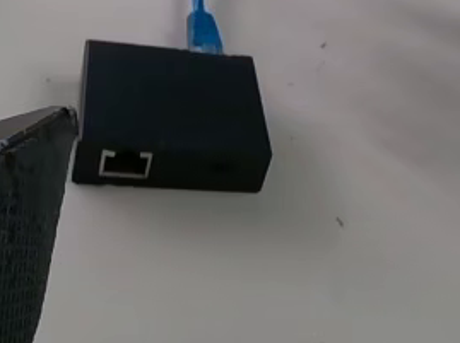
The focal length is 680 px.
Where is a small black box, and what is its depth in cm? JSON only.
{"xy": [171, 116], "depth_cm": 19.4}
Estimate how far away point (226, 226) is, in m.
0.19
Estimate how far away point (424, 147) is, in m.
0.24
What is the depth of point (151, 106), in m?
0.20
